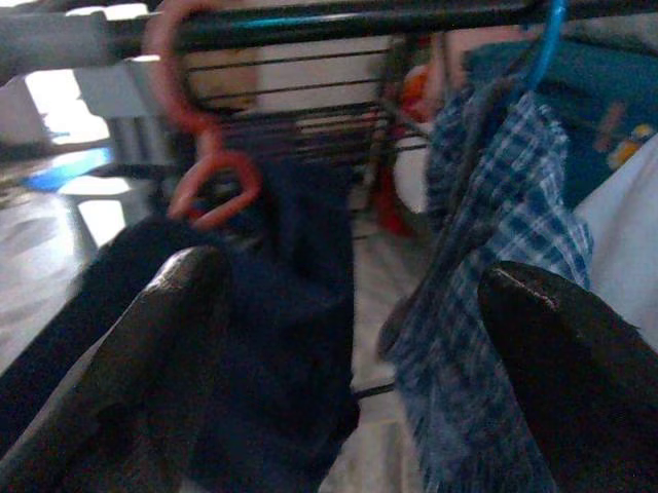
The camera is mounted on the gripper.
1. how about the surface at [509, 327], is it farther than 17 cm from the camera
no
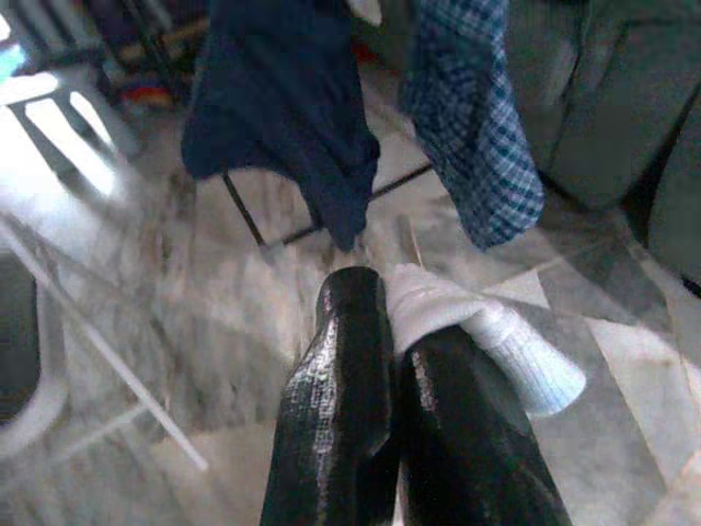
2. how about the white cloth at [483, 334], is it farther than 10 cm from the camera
no
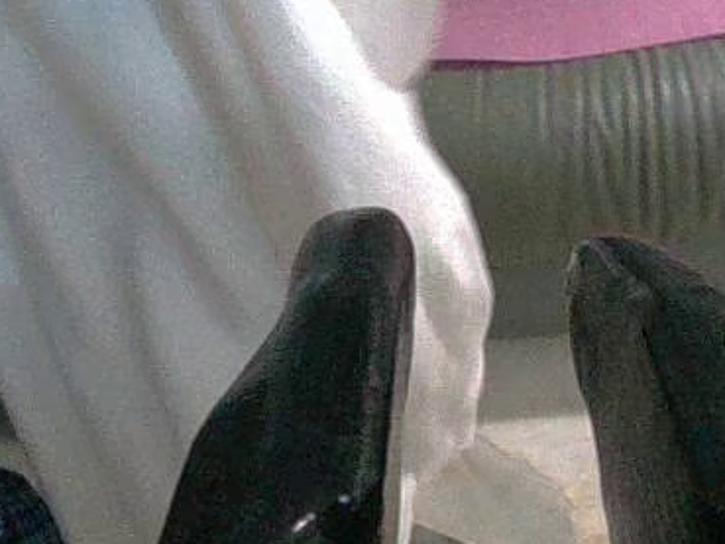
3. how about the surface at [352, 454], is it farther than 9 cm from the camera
no
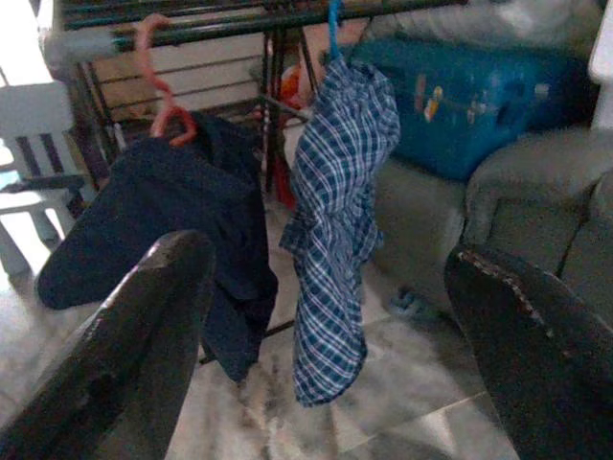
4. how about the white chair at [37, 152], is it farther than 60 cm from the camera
yes
